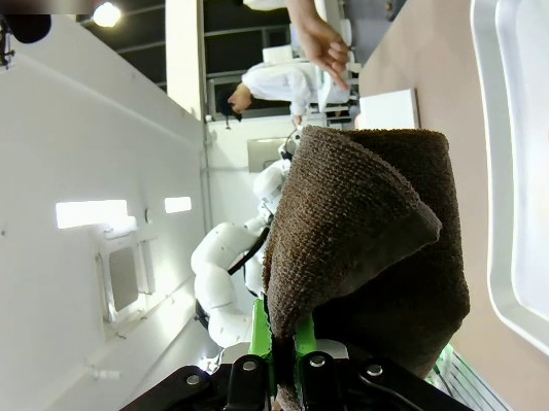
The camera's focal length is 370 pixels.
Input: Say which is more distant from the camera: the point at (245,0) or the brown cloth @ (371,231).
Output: the point at (245,0)
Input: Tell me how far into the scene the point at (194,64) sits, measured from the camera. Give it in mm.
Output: 5918 mm
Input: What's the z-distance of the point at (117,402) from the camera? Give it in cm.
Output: 253.2 cm
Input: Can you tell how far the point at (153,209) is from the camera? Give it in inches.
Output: 155.9 in
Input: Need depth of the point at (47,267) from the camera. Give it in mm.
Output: 2050 mm
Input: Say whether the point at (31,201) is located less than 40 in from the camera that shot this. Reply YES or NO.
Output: NO
